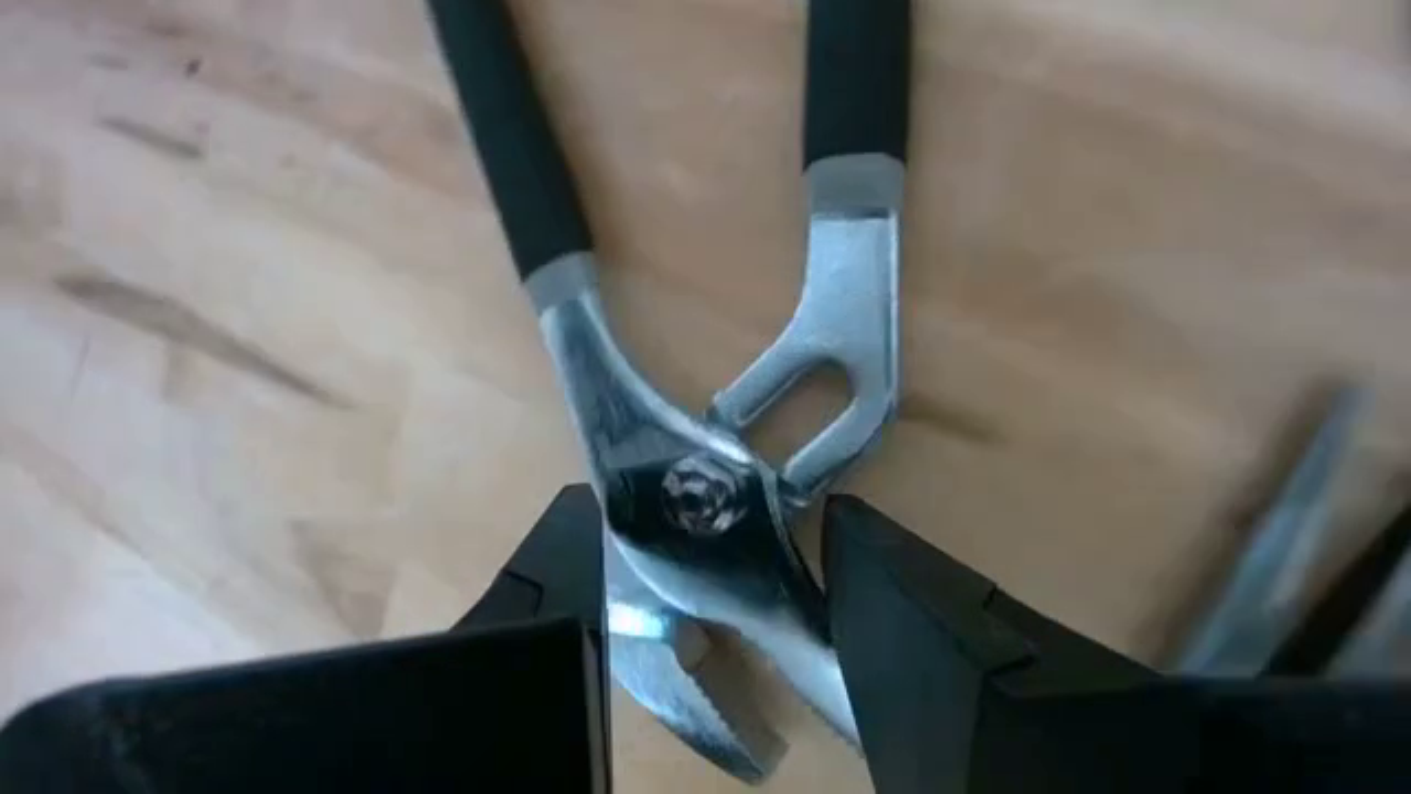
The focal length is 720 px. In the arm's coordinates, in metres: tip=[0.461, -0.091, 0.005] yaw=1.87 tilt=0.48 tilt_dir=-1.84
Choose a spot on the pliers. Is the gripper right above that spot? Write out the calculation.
Pliers: pixel (708, 492)
Going straight down, the gripper lands at: (777, 528)
Gap right in the picture ≈ -0.011 m
Gap up in the picture ≈ 0.004 m
Picture right, in the arm's axes = (cos(yaw), sin(yaw)) = (cos(1.87), sin(1.87)) = (-0.295, 0.956)
Picture up, in the arm's axes = (-sin(yaw), cos(yaw)) = (-0.956, -0.295)
Move = gap right × picture right + gap up × picture up = -0.011 × (-0.295, 0.956) + 0.004 × (-0.956, -0.295) = (-0.001, -0.012) m
New position = tip + move = (0.461, -0.091) + (-0.001, -0.012) = (0.460, -0.103) m
Distance to move = √((-0.001)² + (-0.012)²) = 0.012 m
Lined up (within 0.02 m)? 0.012 < 0.02, so yes
